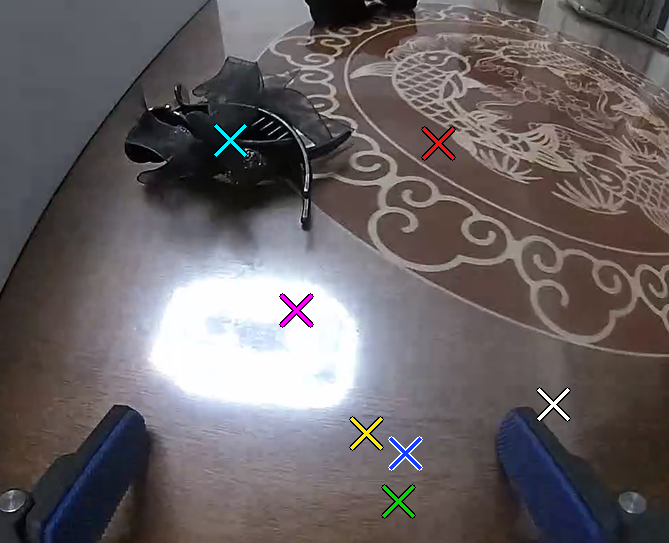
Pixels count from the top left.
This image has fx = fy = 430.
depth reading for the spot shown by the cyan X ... 14.3 centimetres
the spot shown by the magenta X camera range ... 12.6 centimetres
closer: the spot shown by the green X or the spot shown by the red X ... the spot shown by the green X
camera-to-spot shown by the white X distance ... 10.8 centimetres
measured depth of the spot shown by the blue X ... 10.1 centimetres
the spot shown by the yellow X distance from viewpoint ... 10.4 centimetres
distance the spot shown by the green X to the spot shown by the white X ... 5.3 centimetres
